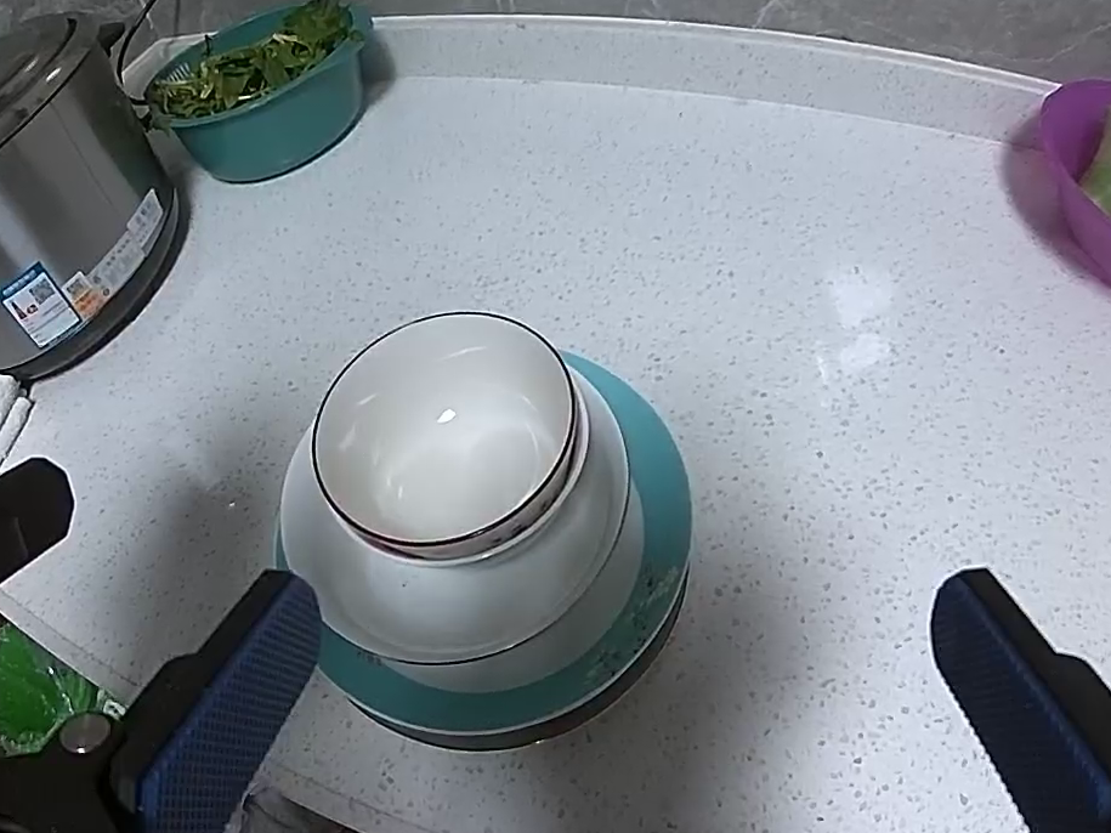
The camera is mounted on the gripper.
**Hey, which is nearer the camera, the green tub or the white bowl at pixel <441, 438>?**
white bowl

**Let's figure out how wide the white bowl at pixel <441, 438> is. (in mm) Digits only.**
116

